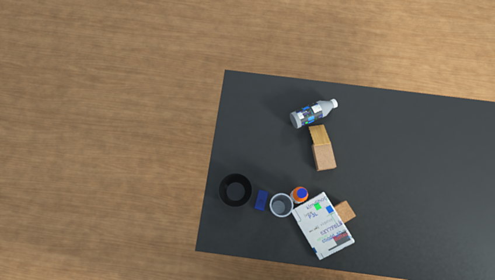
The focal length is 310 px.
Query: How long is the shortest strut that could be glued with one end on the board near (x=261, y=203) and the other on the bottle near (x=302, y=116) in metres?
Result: 0.242 m
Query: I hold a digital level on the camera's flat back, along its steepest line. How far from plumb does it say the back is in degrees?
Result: 74°
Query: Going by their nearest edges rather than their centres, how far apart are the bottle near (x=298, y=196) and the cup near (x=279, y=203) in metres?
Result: 0.014 m
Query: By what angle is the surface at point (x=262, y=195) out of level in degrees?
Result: 0°
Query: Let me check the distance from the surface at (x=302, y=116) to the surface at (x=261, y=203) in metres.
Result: 0.324 m
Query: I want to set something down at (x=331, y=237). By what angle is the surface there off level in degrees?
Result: 25°
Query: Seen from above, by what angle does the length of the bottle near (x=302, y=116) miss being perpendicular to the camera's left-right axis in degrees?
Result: 64°
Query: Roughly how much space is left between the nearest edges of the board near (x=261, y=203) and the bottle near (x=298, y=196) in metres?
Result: 0.073 m
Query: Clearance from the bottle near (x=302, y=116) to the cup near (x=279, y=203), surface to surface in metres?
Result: 0.244 m
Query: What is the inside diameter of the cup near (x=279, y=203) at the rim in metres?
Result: 0.063 m
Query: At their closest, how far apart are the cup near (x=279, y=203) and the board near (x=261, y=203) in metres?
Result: 0.017 m
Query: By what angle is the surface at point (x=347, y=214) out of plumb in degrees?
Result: 90°
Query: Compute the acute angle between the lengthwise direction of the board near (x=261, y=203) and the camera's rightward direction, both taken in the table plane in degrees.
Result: 75°
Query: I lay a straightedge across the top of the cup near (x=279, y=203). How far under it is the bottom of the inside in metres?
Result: 0.091 m
